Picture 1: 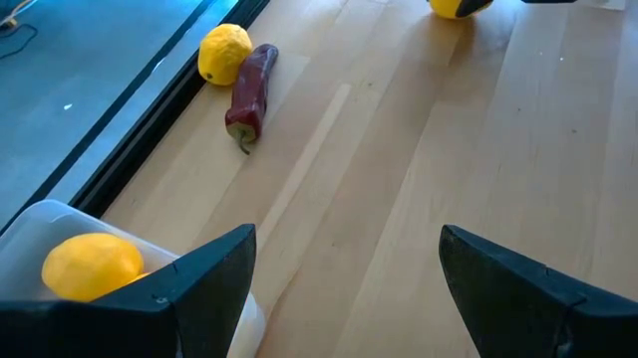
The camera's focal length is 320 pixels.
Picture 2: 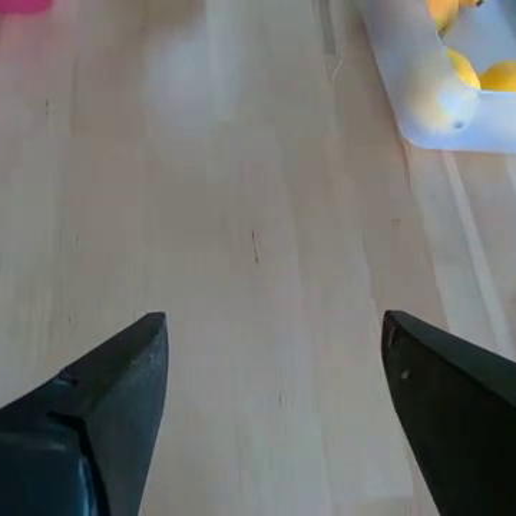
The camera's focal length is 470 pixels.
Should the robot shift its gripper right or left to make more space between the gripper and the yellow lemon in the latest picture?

Left.

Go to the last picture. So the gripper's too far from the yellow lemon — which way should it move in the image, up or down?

Up.

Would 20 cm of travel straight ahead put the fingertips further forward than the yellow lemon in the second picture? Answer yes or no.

No.

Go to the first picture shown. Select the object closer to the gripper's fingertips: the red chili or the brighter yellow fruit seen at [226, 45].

The red chili.

